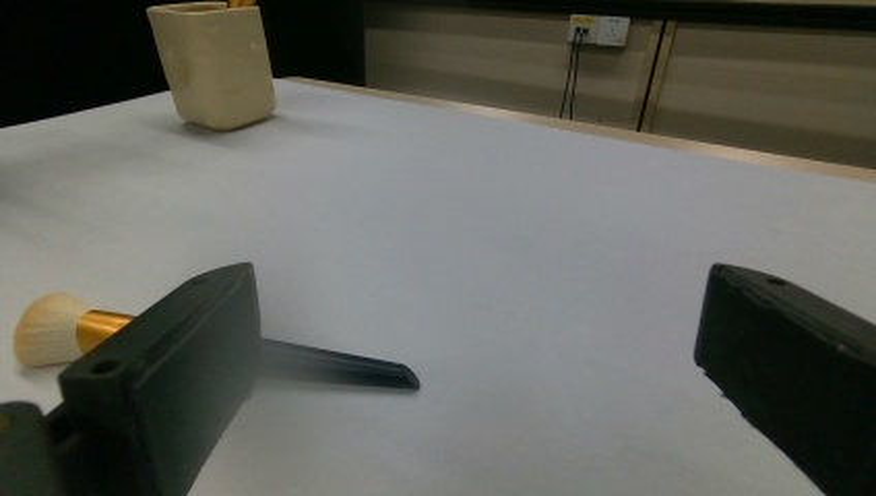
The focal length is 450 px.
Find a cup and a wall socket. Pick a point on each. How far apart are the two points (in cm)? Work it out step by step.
Cup: pixel (211, 44), depth: about 40.2 cm
Wall socket: pixel (606, 27), depth: about 134.0 cm
Offset in the image plane: about 85.6 cm
Depth offset = 134.0 - 40.2 = 93.8 cm
Total distance = sqrt(offset in the image plane^2 + depth offset^2) = sqrt(85.6^2 + 93.8^2) = 127.0 cm
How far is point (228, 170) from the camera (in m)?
0.369
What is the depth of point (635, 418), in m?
0.170
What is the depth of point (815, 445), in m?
0.068
